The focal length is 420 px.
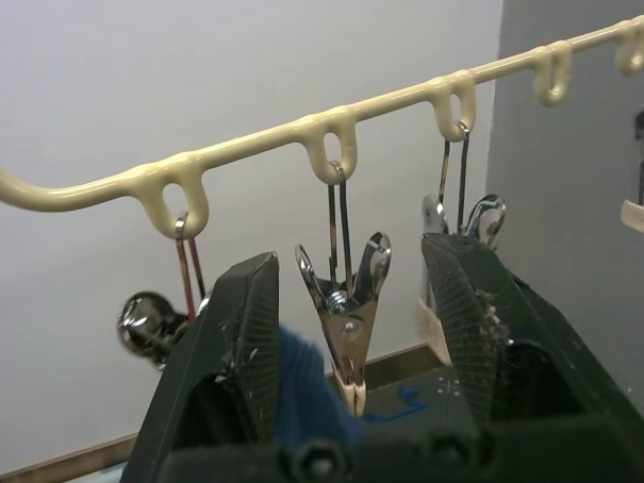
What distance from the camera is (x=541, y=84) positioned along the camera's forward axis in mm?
174

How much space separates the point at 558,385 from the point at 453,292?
0.95 inches

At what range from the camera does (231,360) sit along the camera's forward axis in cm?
6.7

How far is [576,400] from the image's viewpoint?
61 mm

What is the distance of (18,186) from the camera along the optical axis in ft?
0.378

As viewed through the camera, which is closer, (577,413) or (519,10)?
(577,413)

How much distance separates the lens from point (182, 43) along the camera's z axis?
682 millimetres

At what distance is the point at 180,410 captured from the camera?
0.203ft

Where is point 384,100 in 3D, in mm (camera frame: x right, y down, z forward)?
(23, -51, 152)

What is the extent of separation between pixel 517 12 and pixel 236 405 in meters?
0.881

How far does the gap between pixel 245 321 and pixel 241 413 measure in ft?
0.049

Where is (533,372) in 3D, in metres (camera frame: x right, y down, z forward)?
(0.033, 0.021, 0.066)

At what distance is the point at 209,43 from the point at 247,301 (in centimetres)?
72.6

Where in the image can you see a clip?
[344,305]

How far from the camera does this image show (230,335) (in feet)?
0.235

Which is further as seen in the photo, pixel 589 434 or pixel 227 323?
pixel 227 323

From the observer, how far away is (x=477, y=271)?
0.256 ft
